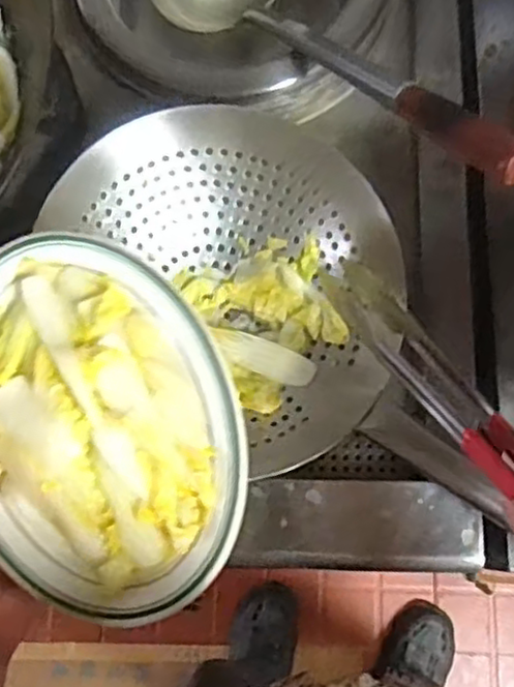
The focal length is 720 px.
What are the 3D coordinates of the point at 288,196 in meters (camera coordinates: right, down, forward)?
(0.026, -0.124, 0.625)

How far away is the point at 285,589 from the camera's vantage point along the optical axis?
124.1 centimetres

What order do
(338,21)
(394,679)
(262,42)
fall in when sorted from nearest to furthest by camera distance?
(394,679), (338,21), (262,42)

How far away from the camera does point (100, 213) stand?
59.8 cm

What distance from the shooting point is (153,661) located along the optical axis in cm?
125.6

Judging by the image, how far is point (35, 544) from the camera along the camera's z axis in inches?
16.59

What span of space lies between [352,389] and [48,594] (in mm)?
288

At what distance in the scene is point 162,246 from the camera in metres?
0.635

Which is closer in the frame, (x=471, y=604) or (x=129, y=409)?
(x=129, y=409)

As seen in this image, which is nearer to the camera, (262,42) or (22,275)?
(22,275)

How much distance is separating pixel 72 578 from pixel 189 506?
0.080m

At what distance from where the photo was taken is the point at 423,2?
708mm

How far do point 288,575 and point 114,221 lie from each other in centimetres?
82.9

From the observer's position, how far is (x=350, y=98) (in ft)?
2.255

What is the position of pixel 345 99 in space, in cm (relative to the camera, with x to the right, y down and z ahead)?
(8.2, -22.5, 68.8)

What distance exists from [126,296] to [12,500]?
0.480ft

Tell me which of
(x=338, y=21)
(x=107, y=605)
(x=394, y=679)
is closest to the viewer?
(x=107, y=605)

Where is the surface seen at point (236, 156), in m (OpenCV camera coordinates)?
(-0.018, -0.156, 0.618)

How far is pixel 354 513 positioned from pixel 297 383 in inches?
4.66

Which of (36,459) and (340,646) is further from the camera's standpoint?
(340,646)

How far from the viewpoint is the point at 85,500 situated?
0.427 m

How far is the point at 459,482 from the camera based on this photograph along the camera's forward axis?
1.748ft

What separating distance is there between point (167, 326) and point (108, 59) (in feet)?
1.212
